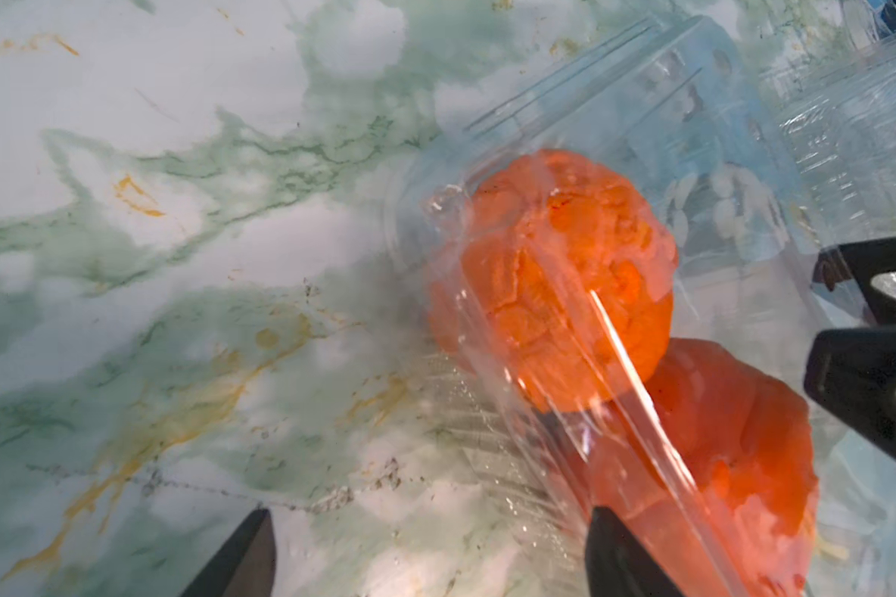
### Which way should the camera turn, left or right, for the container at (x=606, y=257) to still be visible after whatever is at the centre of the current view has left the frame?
right

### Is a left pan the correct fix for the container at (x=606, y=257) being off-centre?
no

